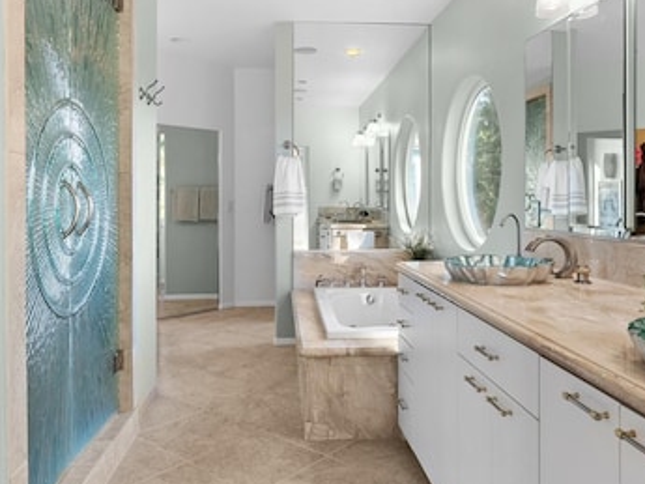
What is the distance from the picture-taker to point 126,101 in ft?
8.89

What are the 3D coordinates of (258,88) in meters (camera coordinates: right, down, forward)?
(-0.69, -1.67, 5.91)

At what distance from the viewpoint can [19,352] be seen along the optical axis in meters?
1.58

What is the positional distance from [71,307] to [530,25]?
2453mm

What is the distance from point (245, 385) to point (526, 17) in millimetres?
2713

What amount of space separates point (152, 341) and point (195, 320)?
2243 millimetres

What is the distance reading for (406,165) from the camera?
5216 mm

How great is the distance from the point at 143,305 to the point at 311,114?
10.1 feet

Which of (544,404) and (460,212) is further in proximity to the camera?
(460,212)

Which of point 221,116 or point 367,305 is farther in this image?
point 221,116

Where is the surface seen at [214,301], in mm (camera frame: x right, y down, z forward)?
(-1234, 666, 6340)

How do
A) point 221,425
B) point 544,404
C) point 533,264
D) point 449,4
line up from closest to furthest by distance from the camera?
point 544,404
point 533,264
point 221,425
point 449,4

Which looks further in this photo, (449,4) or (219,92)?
(219,92)

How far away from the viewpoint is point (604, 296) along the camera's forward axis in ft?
5.84

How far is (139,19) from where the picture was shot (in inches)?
114

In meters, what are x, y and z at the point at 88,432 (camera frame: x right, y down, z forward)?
(-1.01, 0.82, 2.44)

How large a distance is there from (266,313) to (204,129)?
2.05m

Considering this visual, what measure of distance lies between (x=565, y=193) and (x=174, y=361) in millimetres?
3010

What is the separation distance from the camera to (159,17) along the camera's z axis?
13.9 ft

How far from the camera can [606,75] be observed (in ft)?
6.72

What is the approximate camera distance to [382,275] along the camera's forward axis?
4.58m

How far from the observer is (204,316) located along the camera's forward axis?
5728mm

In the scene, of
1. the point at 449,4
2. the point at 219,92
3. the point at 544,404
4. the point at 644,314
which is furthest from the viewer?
the point at 219,92
